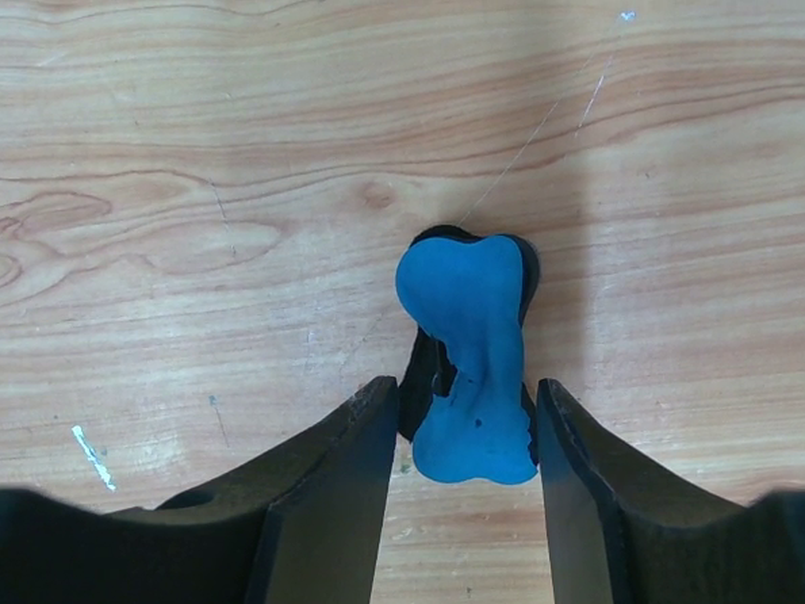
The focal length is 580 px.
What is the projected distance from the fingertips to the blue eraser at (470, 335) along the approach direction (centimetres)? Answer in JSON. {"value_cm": 1.2}
